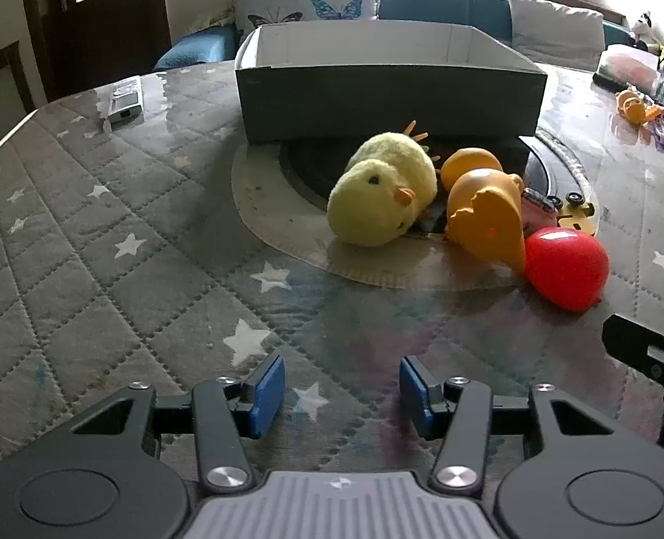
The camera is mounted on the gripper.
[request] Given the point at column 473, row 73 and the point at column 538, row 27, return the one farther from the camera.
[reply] the point at column 538, row 27
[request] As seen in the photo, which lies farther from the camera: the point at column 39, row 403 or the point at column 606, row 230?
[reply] the point at column 606, row 230
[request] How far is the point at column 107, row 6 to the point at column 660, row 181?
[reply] 2515 millimeters
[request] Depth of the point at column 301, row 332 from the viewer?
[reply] 191 millimeters
